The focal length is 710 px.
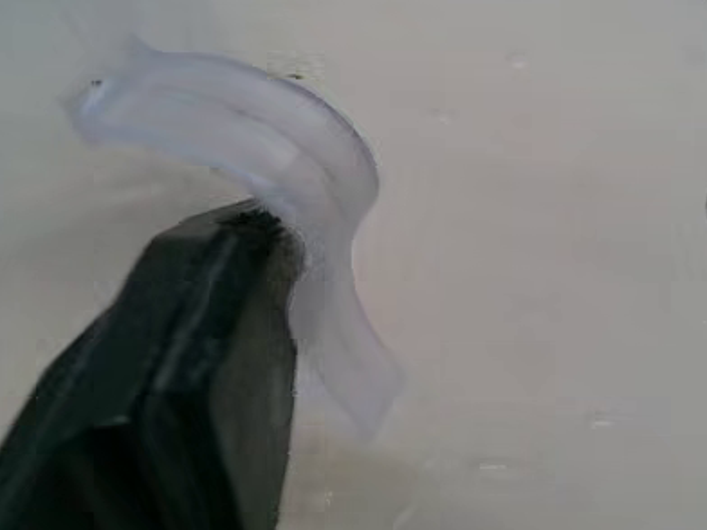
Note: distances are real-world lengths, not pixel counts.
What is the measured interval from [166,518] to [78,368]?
15 millimetres

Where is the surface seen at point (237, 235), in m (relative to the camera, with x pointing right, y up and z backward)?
(-0.012, 0.003, -0.074)

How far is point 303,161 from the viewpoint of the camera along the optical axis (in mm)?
86

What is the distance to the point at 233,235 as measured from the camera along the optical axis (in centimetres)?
7.4

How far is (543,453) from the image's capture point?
0.148 meters

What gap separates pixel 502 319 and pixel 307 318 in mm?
90

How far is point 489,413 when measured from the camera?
6.14 inches

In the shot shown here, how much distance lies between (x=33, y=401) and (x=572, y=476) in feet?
0.366

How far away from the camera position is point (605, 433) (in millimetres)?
146

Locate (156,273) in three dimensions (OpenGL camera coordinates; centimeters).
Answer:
(-1.9, -0.1, -7.0)

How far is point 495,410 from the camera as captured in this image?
0.156 m

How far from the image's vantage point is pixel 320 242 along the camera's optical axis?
8.8 cm

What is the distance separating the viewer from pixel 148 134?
3.28 inches

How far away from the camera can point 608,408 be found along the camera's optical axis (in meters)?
0.149

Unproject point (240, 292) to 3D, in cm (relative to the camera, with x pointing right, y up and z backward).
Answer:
(-1.0, -0.3, -6.8)
